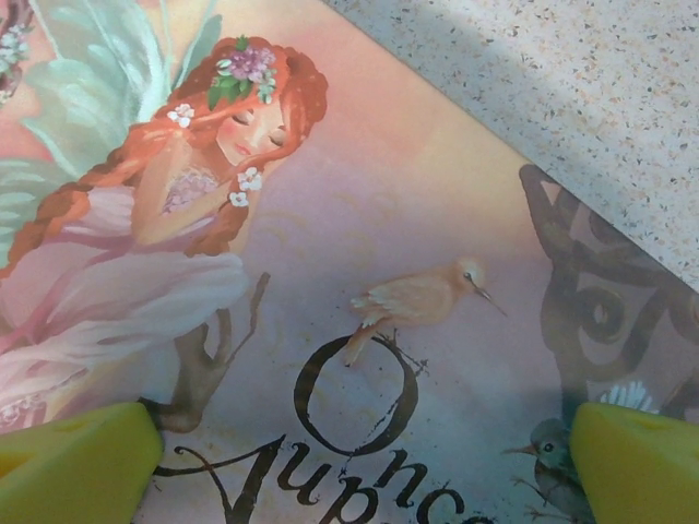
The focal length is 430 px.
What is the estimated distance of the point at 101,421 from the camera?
0.265ft

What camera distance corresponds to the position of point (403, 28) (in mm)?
201

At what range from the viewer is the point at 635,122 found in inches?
7.90

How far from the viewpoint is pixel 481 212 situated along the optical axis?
111 millimetres

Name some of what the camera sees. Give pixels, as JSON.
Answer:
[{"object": "fairy-painted lid", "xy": [436, 219]}]

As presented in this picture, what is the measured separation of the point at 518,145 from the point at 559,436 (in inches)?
5.44

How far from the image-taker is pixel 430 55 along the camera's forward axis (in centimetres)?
20.0

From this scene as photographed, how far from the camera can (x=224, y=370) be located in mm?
100

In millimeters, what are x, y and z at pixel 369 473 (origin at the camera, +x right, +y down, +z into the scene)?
(4, 47, 97)

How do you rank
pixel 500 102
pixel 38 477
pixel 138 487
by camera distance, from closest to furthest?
pixel 38 477 < pixel 138 487 < pixel 500 102

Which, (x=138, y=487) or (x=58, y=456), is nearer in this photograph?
(x=58, y=456)

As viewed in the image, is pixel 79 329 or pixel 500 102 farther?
pixel 500 102

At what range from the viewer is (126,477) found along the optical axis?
0.282ft

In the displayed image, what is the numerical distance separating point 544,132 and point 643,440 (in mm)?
161

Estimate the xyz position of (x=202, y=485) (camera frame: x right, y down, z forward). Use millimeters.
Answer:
(-33, 49, 95)

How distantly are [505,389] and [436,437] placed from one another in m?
0.020

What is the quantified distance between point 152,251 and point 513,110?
0.171 metres

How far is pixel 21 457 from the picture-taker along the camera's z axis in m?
0.071
